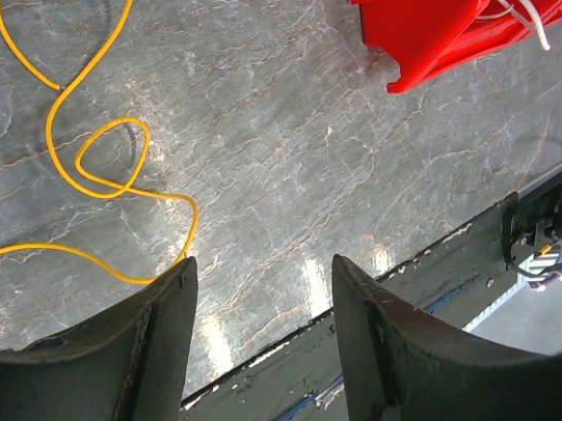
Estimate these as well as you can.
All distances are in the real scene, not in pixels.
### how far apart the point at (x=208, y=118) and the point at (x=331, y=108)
Around 8.0 centimetres.

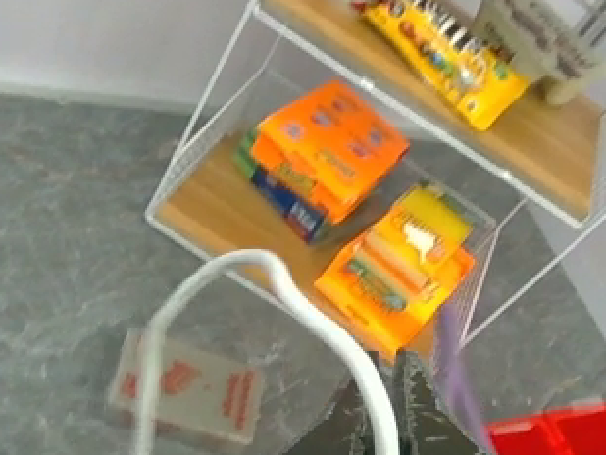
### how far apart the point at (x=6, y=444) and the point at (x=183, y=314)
Around 17.8 centimetres.

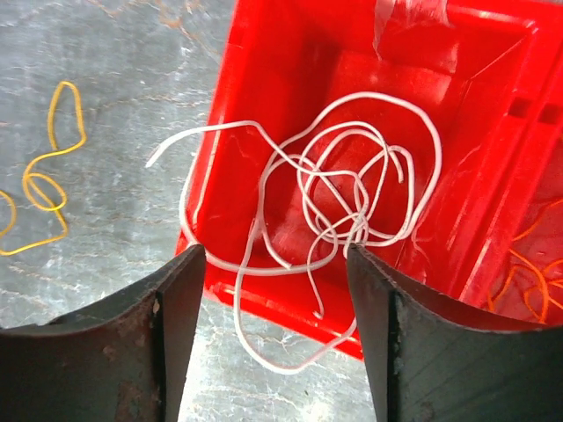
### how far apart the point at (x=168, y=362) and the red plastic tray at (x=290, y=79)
Around 15.9 centimetres.

